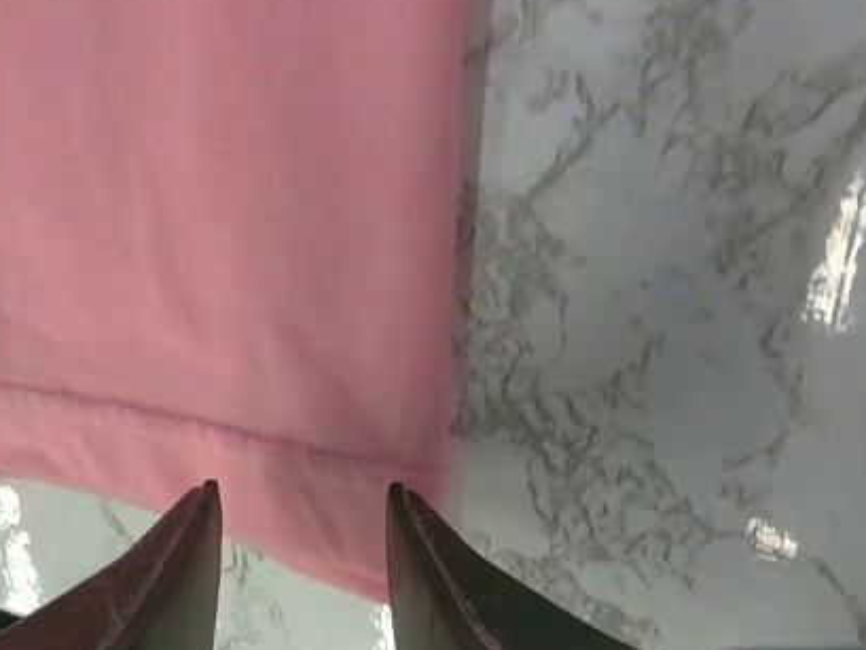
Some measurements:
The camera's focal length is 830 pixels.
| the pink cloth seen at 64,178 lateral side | left |
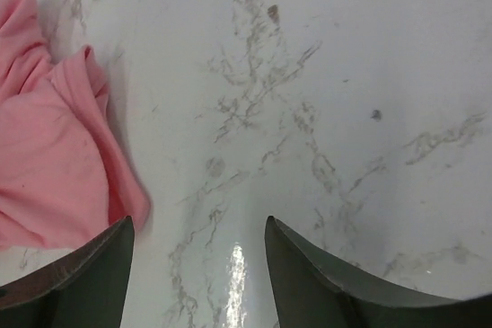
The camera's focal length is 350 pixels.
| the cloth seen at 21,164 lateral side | left |
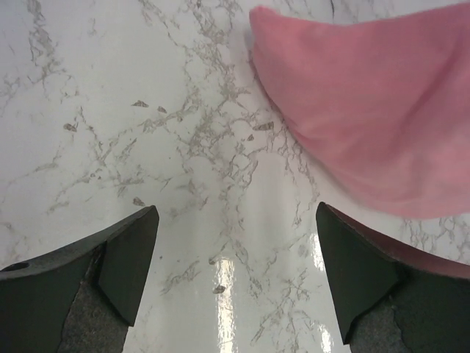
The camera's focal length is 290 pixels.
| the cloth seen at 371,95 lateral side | right |
